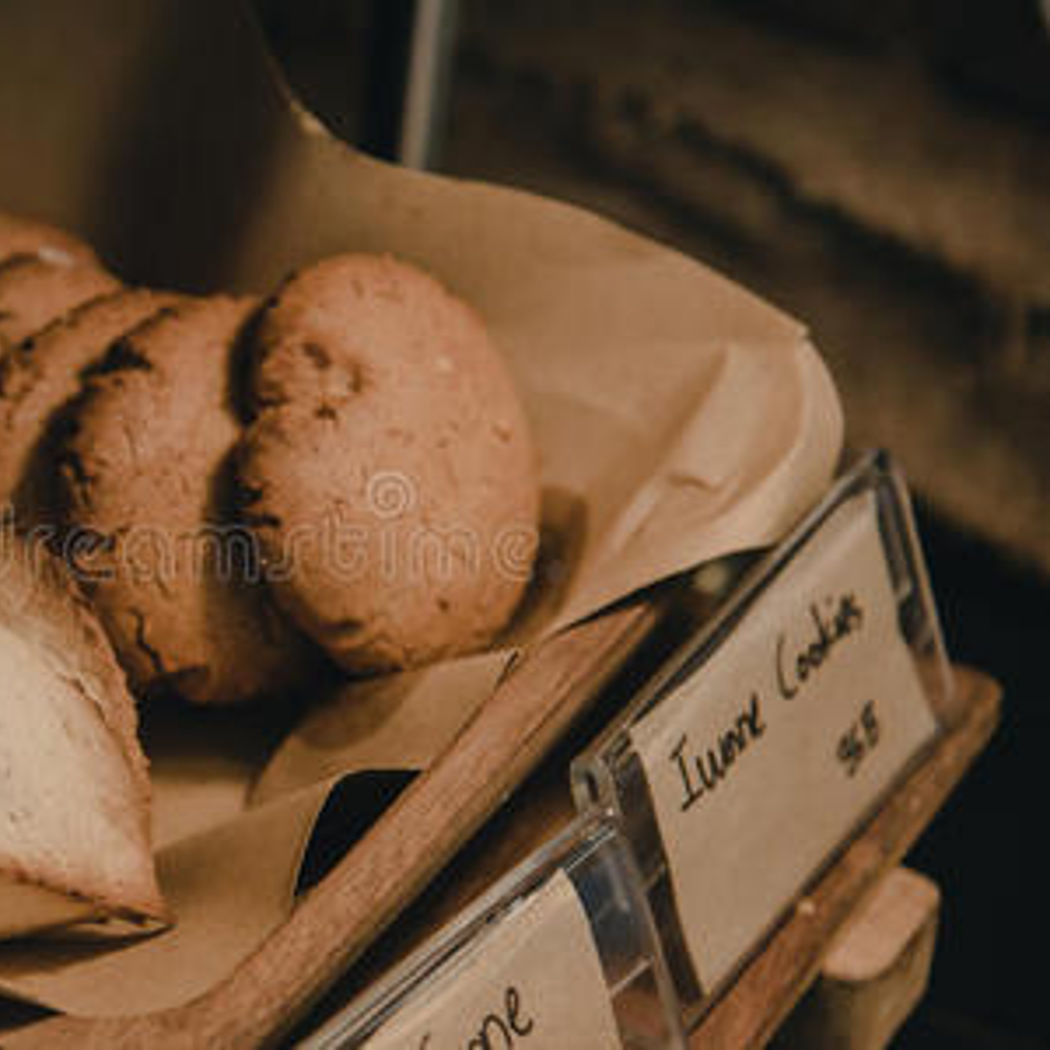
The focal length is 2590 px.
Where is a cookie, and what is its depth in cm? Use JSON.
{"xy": [386, 467], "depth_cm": 46.5}
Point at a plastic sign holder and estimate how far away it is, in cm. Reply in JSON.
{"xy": [775, 726], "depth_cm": 45.3}
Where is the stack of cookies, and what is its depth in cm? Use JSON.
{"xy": [124, 432], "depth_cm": 46.3}
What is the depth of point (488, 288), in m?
0.52
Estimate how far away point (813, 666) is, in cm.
46.2
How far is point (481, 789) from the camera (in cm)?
43.2
